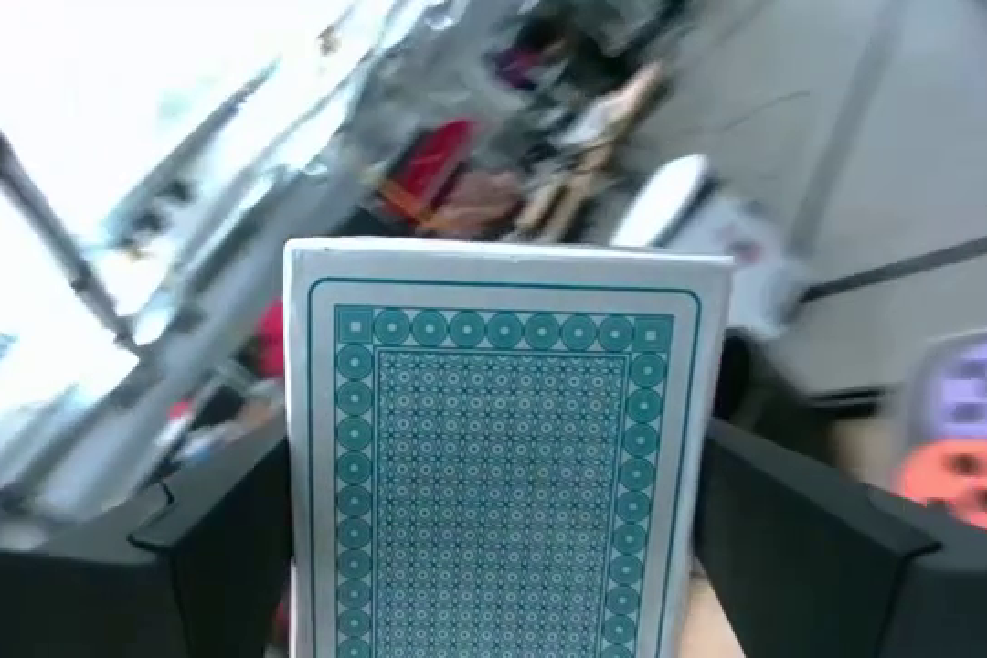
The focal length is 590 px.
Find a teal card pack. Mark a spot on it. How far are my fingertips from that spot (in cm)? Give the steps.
Where the fingertips would meet: pixel (489, 432), depth ≈ 10.9 cm
Teal card pack: pixel (507, 448), depth ≈ 9.0 cm
Forward = object depth − fingertip depth = 9.0 − 10.9 = -1.9 cm
Right of the fingertips ≈ 0.1 cm
Down from the fingertips ≈ -0.1 cm
Distance = √(forward² + right² + down²) = √((-1.9)² + 0.1² + (-0.1)²) = 1.9 cm
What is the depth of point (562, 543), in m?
0.09
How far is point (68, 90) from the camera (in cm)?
293.6
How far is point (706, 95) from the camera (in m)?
4.22
